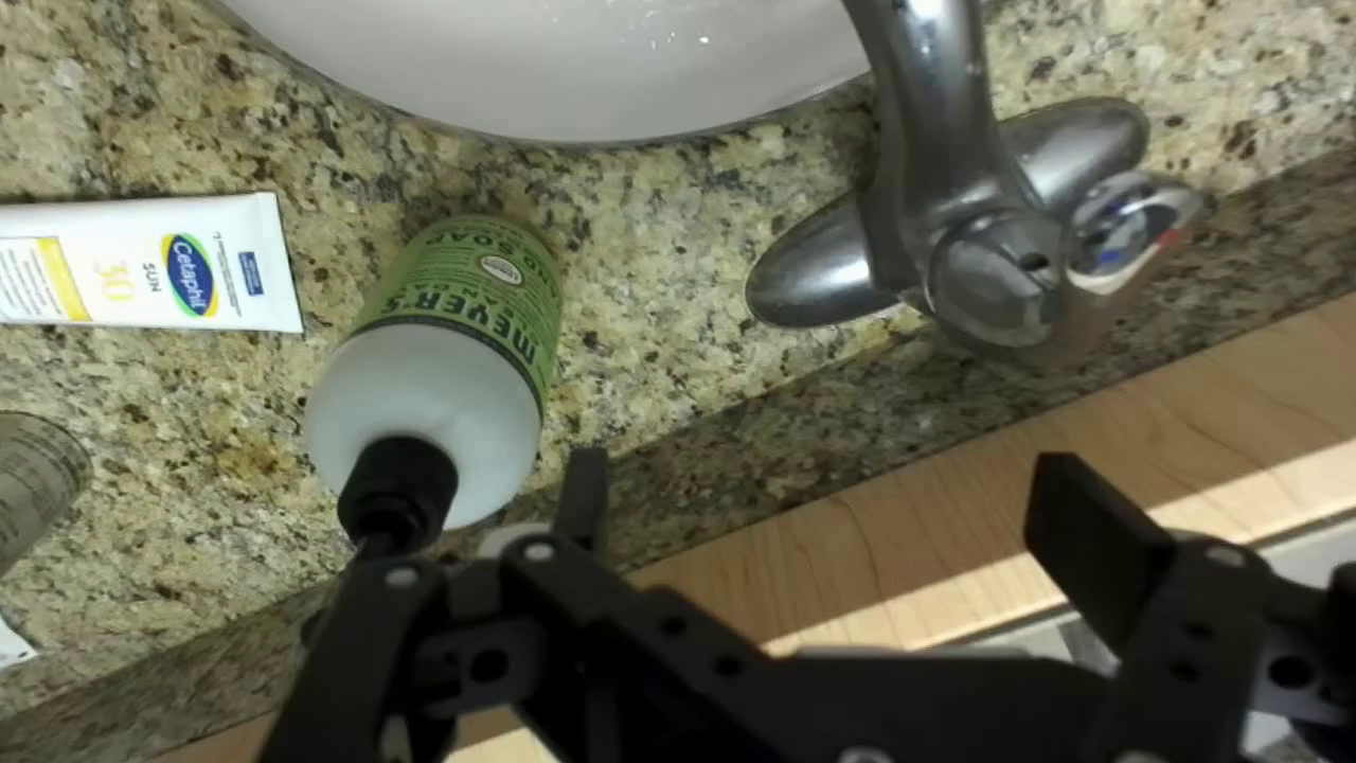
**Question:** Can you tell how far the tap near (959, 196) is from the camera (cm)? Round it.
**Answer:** It's 23 centimetres away.

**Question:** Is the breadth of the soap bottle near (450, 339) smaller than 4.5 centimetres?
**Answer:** No

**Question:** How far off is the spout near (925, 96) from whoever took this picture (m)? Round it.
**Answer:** Around 0.22 metres.

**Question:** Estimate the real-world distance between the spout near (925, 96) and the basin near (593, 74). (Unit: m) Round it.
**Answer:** ~0.12 metres

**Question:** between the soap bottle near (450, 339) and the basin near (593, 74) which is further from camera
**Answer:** The basin is more distant.

